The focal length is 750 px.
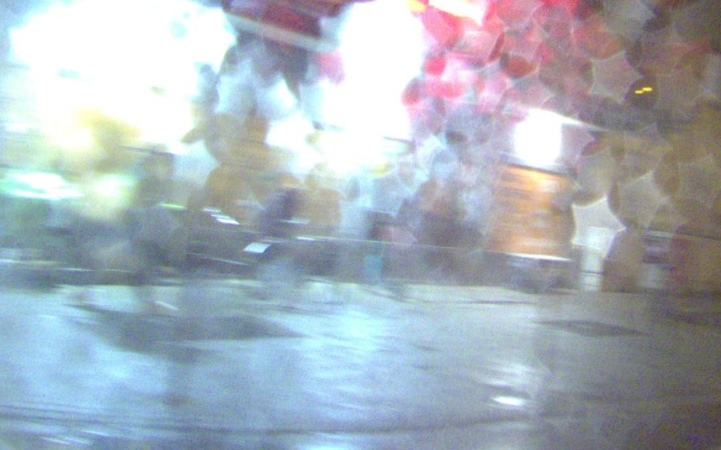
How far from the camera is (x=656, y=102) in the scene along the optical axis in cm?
1855

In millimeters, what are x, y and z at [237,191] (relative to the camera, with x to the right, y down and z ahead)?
(-1766, -475, 10870)

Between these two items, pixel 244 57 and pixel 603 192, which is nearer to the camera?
pixel 244 57

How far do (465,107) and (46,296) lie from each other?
27.1 feet

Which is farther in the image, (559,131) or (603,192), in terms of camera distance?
(603,192)

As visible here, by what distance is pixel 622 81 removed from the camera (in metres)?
16.9

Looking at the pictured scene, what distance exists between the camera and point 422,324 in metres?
9.58

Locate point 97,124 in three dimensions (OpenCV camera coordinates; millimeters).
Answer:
(-3273, -1217, 9480)

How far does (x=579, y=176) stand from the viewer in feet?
53.9

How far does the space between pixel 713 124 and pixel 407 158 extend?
39.5ft

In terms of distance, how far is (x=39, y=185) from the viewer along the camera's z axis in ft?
27.5

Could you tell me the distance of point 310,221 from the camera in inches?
464

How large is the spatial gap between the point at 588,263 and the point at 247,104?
378 inches

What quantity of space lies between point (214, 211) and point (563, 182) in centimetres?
850

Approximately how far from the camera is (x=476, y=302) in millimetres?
12137

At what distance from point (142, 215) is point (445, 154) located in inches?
279

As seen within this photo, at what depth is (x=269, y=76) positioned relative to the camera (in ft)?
36.2

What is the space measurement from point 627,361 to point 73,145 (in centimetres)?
707

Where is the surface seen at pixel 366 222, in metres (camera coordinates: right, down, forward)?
(0.11, -0.04, 12.49)

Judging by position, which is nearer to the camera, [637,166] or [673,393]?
[673,393]

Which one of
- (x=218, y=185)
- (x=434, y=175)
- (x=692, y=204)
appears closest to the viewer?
(x=218, y=185)

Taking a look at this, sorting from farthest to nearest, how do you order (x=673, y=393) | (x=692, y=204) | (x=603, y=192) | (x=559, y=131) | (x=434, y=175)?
(x=692, y=204)
(x=603, y=192)
(x=559, y=131)
(x=434, y=175)
(x=673, y=393)

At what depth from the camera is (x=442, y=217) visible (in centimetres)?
1374
